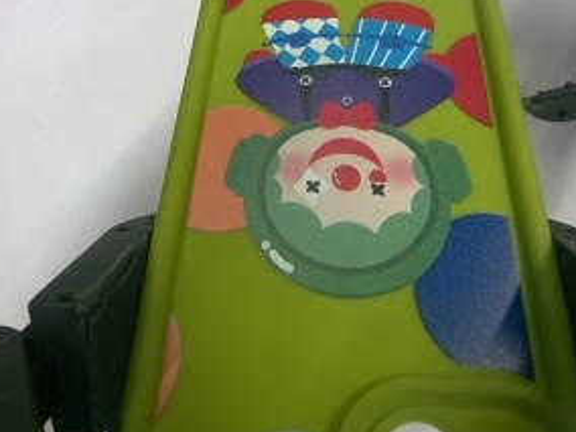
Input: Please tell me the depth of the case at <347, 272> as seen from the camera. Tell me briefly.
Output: Roughly 7.9 cm.
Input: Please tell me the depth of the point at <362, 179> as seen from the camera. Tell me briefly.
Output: Roughly 8.6 cm.
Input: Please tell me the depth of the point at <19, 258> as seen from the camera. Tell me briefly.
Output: Roughly 18.3 cm.
